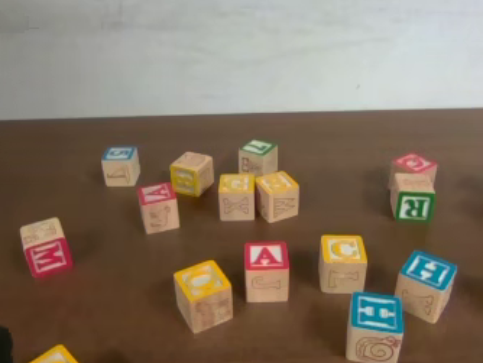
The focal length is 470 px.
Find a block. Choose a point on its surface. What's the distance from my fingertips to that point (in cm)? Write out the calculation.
Where the fingertips would meet: at (235, 343), depth ≈ 9.5 cm
Block: at (266, 268), depth ≈ 31.8 cm
Ahead = object depth - fingertip depth = 31.8 - 9.5 = 22.3 cm
Right of the fingertips ≈ 1.9 cm
Down from the fingertips ≈ 2.8 cm
Total distance = sqrt(ahead^2 + right^2 + down^2) = sqrt(22.3^2 + 1.9^2 + 2.8^2) = 22.6 cm
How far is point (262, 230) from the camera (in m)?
0.406
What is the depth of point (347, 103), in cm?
61.8
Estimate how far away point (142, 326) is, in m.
0.318
